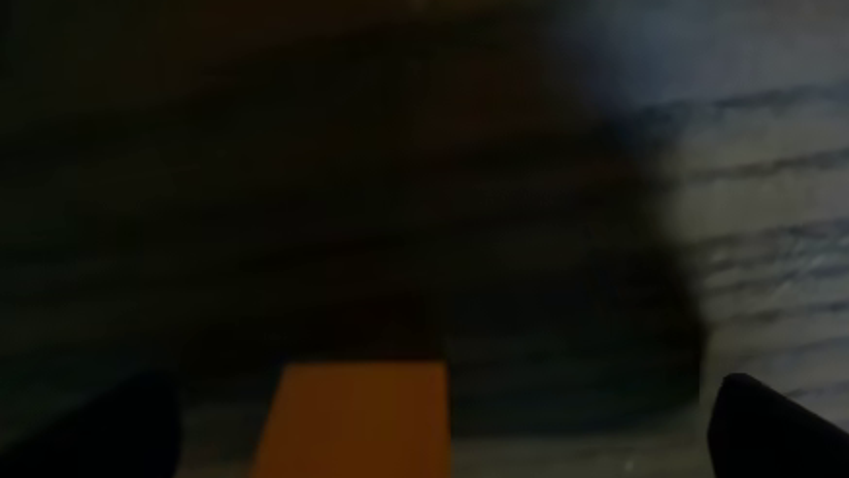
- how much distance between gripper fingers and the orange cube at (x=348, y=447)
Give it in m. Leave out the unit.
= 0.020
